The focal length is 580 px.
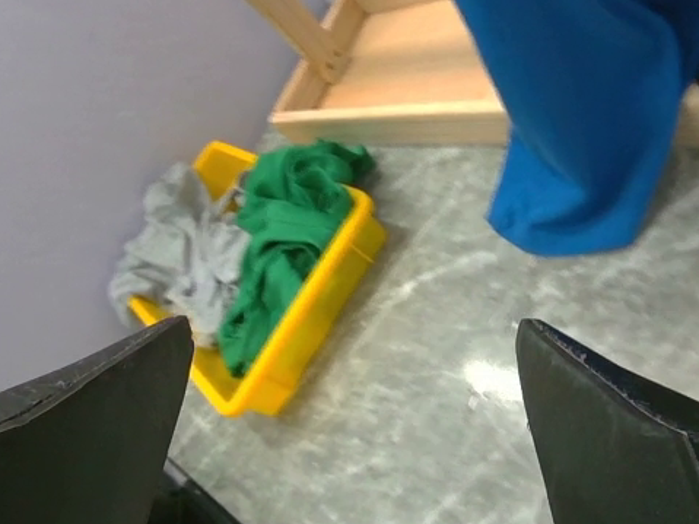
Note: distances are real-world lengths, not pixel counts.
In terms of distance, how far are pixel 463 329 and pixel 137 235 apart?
0.53m

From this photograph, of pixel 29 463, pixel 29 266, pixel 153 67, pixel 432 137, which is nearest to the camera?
pixel 29 463

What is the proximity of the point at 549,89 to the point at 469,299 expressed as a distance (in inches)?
7.70

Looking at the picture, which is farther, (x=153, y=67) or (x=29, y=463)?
(x=153, y=67)

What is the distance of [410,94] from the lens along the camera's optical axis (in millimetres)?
678

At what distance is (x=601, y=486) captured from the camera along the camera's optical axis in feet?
0.31

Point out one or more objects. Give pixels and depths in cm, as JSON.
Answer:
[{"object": "grey cloth", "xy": [178, 244], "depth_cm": 77.6}]

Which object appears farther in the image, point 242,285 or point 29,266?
point 29,266

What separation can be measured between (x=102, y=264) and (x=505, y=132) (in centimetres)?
56.4

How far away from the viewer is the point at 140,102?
0.79 m

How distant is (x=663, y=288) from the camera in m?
0.39

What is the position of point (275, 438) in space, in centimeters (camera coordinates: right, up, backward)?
(-7.2, -17.2, -56.3)

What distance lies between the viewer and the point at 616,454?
88 mm

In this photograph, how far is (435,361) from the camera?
0.49 meters

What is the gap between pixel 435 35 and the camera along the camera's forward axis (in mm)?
700

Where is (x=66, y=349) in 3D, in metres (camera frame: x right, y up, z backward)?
(-0.379, -0.117, -0.779)

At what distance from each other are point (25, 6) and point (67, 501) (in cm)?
76.2

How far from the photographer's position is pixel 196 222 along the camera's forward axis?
794mm
